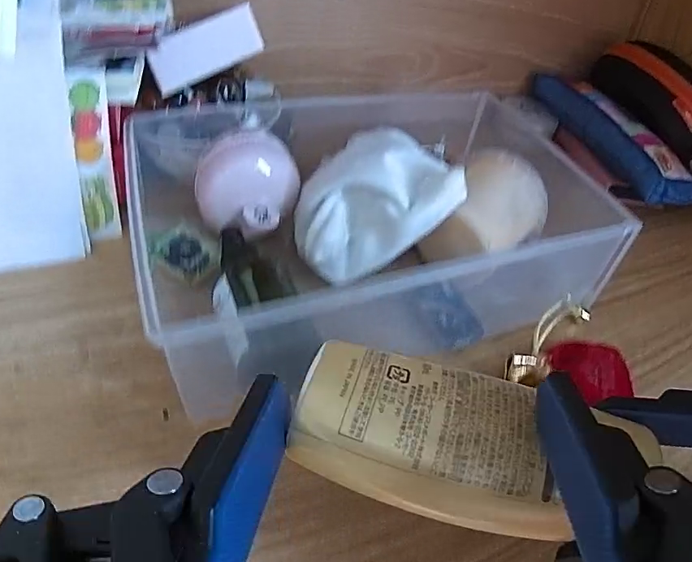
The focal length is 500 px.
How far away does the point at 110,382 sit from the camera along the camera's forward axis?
22.2cm

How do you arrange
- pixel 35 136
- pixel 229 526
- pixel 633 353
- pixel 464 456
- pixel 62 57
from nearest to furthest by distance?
pixel 229 526 < pixel 464 456 < pixel 62 57 < pixel 35 136 < pixel 633 353

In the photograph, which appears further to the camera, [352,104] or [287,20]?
[287,20]

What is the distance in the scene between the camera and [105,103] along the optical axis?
0.23 meters

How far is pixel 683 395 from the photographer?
0.433ft

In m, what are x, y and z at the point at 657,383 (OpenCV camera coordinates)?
(0.192, 0.068, 0.264)

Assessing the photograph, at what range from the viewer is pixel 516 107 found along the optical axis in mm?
460

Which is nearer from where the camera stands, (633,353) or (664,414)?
(664,414)

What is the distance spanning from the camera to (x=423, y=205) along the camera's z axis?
25.1 centimetres

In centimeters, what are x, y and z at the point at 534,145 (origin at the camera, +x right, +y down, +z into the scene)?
(12.5, -9.0, 30.7)

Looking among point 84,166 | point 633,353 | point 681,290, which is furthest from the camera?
point 681,290

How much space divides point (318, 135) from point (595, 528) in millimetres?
283

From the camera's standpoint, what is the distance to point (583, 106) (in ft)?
1.37

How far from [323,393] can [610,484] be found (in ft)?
0.22

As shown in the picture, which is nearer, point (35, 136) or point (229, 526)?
point (229, 526)

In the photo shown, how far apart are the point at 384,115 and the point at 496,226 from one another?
112mm

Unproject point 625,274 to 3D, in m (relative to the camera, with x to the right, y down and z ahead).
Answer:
(0.213, -0.004, 0.340)

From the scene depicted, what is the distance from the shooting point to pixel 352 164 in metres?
0.26

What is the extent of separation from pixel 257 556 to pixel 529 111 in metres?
0.45

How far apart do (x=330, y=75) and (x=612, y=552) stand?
40.4 centimetres

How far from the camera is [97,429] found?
8.01 inches

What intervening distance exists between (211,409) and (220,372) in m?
0.03

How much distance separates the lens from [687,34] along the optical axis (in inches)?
15.26
